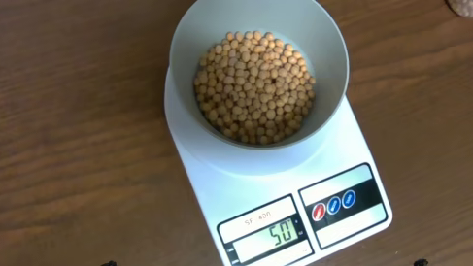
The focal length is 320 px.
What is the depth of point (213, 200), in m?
0.255
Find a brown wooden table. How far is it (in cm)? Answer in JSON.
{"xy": [56, 146], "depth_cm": 26.9}
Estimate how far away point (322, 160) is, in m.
0.269
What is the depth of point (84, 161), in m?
0.270
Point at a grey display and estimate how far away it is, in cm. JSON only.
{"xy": [271, 236], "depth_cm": 26.2}
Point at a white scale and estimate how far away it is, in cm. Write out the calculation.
Location: (251, 189)
Endpoints: (193, 190), (356, 125)
Size in the image = √((356 − 193)² + (190 − 125)²) = 175 px
True size ≈ 15.0 cm
Distance from the camera = focal length × true size ÷ size in the image = 320 × 15.0 ÷ 175 = 27.4 cm
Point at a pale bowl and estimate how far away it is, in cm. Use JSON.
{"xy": [332, 58], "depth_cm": 22.8}
